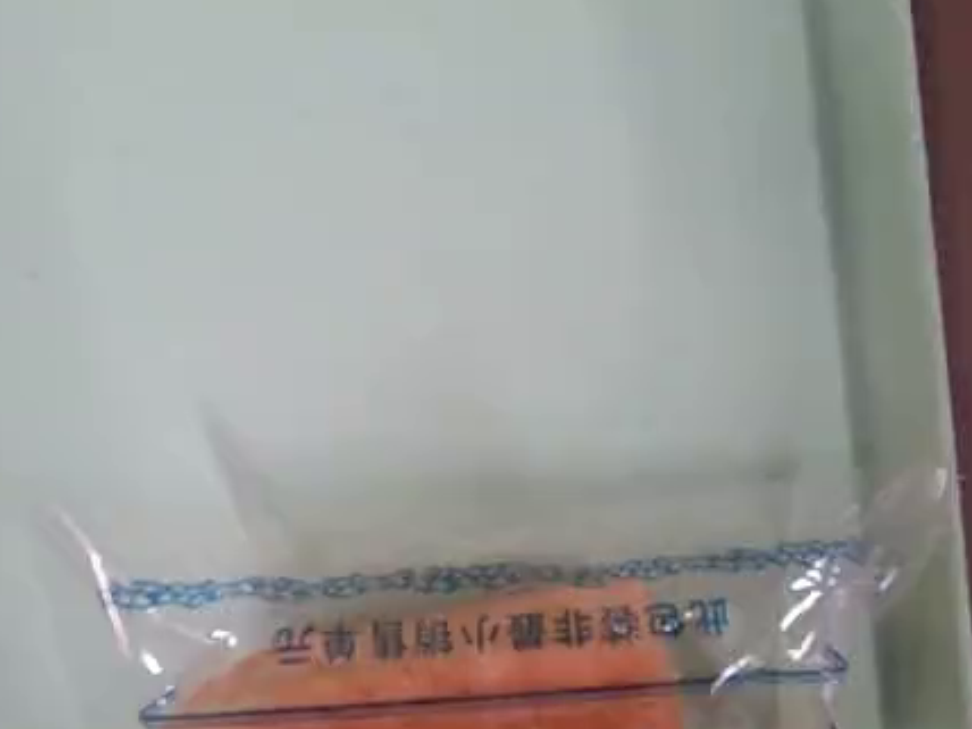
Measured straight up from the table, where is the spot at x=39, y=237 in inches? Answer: 0.0
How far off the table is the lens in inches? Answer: 6.0
